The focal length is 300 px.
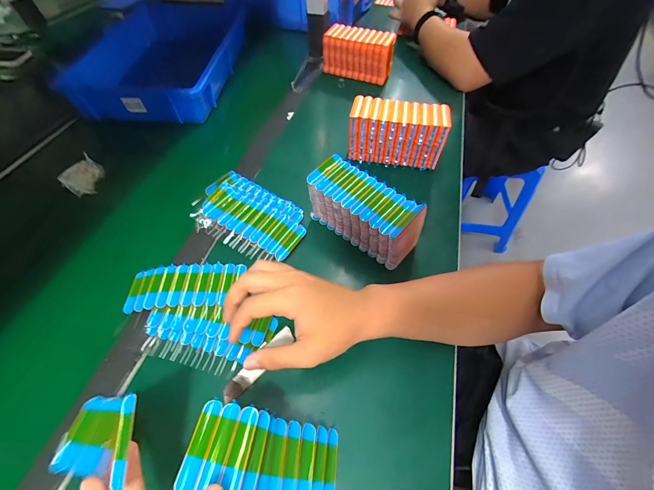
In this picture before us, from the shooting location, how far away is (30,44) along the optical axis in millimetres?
934

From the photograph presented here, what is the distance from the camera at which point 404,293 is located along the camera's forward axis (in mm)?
322

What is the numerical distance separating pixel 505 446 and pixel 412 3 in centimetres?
105.9

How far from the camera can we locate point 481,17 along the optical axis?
1.050 metres

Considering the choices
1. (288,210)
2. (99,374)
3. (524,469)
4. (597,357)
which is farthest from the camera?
(288,210)

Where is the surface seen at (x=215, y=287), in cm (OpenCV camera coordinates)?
(-14.6, 5.5, 39.7)

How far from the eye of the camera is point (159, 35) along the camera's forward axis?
0.844 m

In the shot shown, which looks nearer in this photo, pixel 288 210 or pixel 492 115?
pixel 288 210

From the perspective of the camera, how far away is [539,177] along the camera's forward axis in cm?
109.5

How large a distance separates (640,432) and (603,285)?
0.390 feet

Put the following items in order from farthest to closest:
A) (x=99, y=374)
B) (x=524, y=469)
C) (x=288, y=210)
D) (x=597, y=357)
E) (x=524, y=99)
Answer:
(x=524, y=99) > (x=288, y=210) > (x=99, y=374) > (x=524, y=469) > (x=597, y=357)

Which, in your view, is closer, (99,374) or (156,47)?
(99,374)

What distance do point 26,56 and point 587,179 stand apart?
2881 mm

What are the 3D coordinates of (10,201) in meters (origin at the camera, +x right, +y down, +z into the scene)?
(-0.630, -0.086, 0.603)

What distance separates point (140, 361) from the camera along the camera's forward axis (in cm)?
34.7

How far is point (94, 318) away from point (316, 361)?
649mm

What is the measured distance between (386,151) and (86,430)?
1.767ft

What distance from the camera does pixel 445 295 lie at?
318mm

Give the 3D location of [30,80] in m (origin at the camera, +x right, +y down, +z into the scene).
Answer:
(-0.821, -0.457, 0.841)

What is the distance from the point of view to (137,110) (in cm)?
60.9

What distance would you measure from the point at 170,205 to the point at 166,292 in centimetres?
41.7

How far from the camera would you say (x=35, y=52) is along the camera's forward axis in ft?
3.177

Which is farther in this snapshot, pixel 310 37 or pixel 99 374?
pixel 310 37
